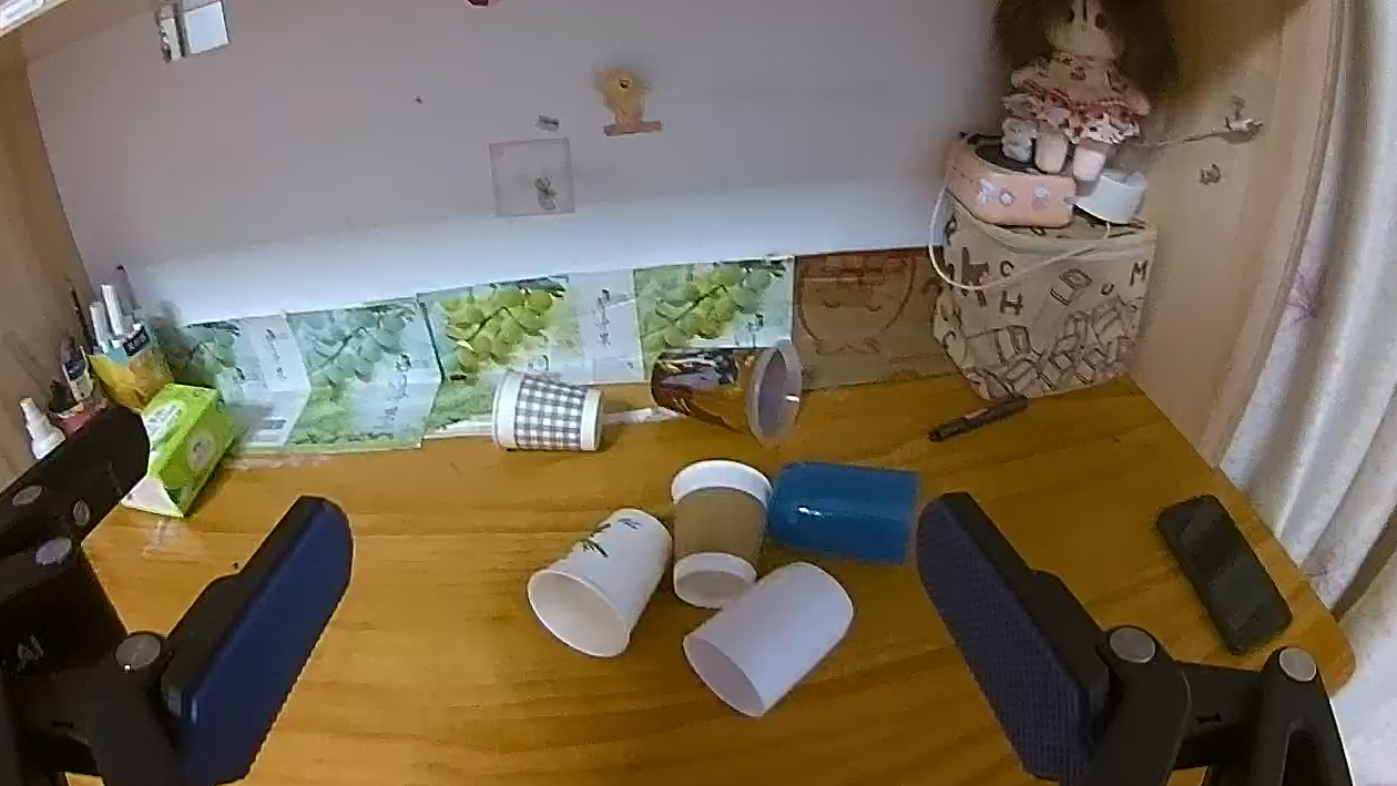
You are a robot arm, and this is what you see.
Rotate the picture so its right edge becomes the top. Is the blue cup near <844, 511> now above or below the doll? below
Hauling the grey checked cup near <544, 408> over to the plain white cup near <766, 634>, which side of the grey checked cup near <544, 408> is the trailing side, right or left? left
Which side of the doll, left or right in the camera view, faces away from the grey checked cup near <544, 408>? right
